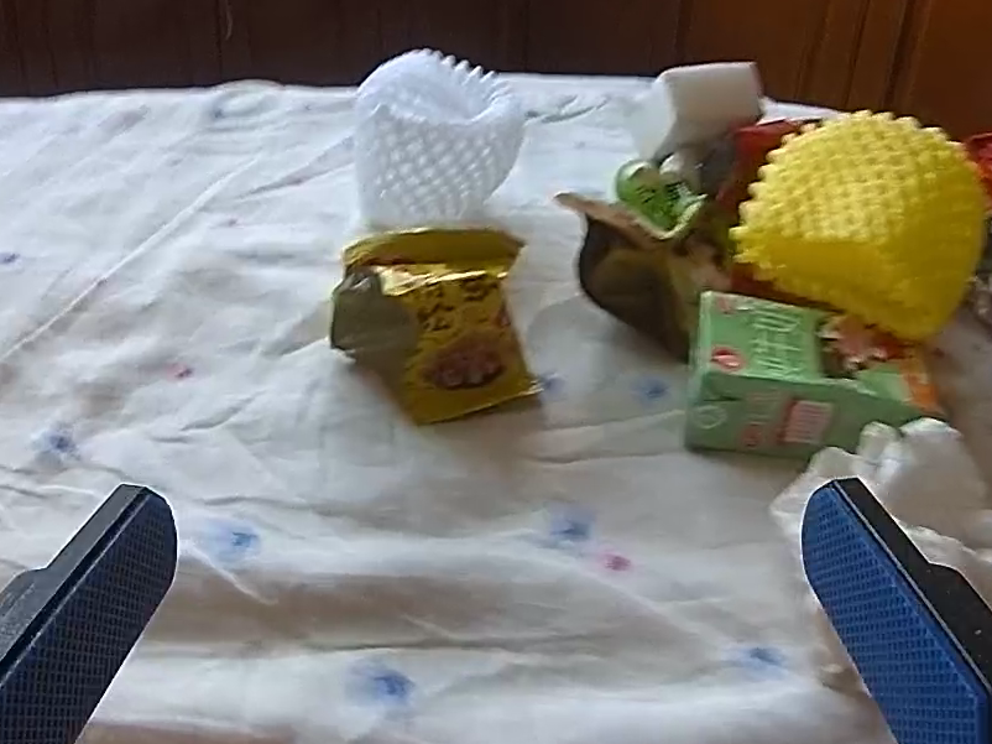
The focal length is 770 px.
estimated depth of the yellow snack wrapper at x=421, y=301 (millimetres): 233
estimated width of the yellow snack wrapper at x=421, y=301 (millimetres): 61
